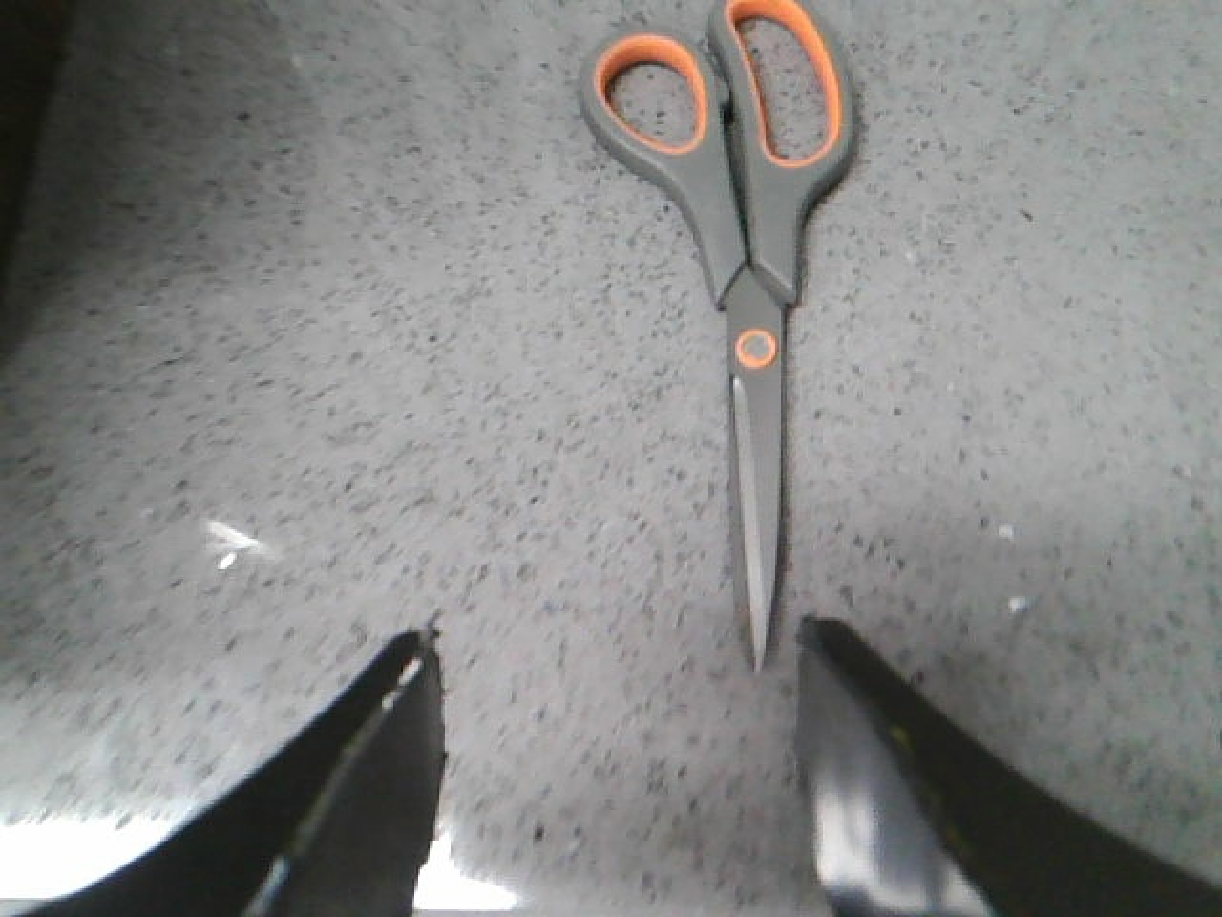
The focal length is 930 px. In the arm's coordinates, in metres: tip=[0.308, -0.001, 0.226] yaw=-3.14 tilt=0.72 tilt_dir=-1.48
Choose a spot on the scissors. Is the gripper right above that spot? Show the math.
Scissors: pixel (745, 199)
Spot straight below the gripper: (658, 737)
Gap right in the picture ≈ 0.031 m
Gap up in the picture ≈ 0.144 m
Picture right, in the arm's axes = (cos(yaw), sin(yaw)) = (cos(-3.14), sin(-3.14)) = (-1.000, -0.002)
Picture up, in the arm's axes = (-sin(yaw), cos(yaw)) = (0.002, -1.000)
Move = gap right * picture right + gap up * picture up = 0.031 * (-1.000, -0.002) + 0.144 * (0.002, -1.000) = (-0.031, -0.144) m
Target = tip + move = (0.308, -0.001) + (-0.031, -0.144) = (0.277, -0.145) m
Distance to move = sqrt((-0.031)^2 + (-0.144)^2) = 0.147 m
Lined up (within 0.02 m)? 0.147 >= 0.02, so no
